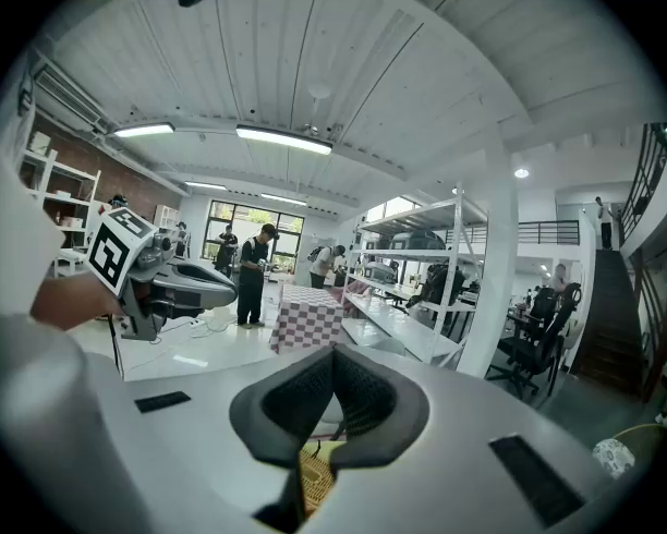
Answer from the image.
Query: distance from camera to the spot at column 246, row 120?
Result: 1.63 metres
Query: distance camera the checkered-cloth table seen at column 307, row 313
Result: 1.55 metres
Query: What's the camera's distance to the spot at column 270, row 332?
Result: 2.27 metres
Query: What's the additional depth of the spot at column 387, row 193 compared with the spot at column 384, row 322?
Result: 1.23 metres
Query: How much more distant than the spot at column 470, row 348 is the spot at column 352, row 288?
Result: 2.49 metres
